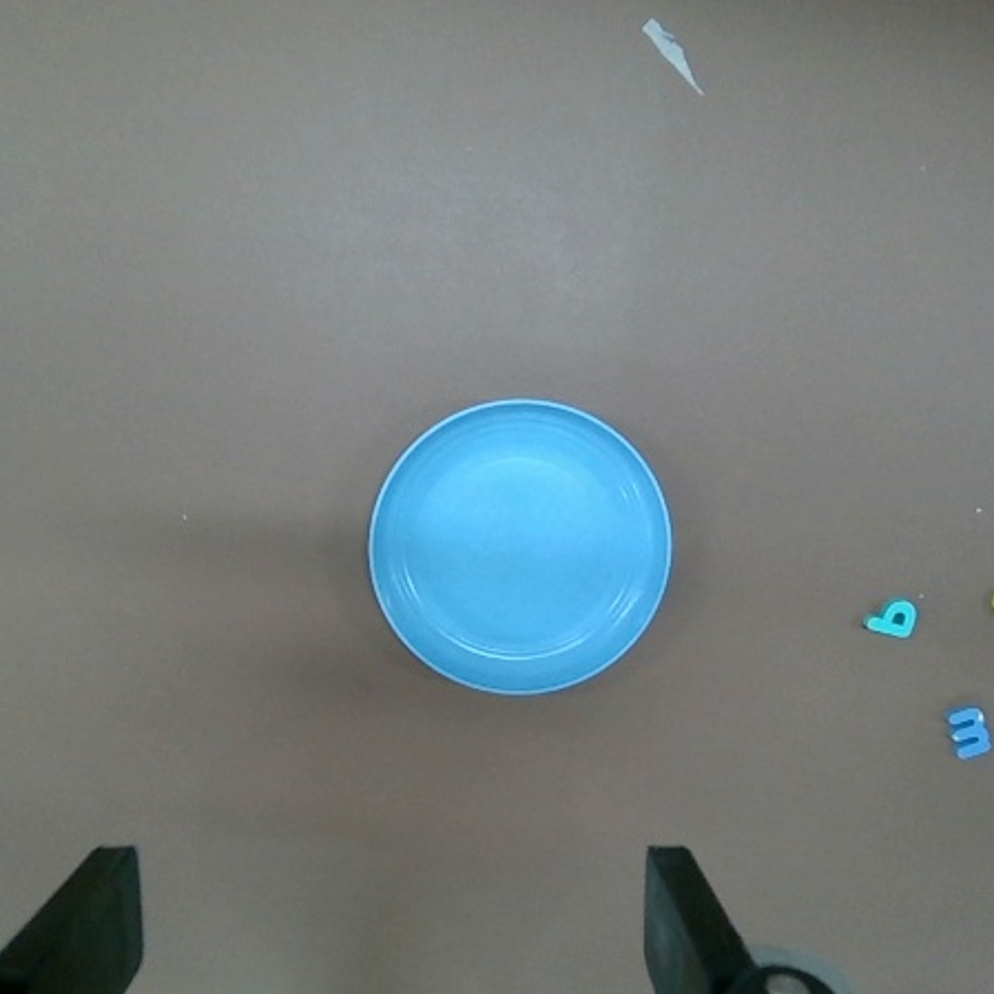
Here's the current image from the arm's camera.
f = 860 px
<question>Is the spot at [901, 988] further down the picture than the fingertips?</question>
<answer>yes</answer>
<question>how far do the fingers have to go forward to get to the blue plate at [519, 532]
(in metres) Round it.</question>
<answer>0.41</answer>
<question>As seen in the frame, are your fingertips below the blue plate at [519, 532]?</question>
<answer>yes</answer>
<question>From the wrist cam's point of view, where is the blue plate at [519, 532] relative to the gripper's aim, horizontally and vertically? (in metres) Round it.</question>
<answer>right by 0.06, up by 0.03</answer>
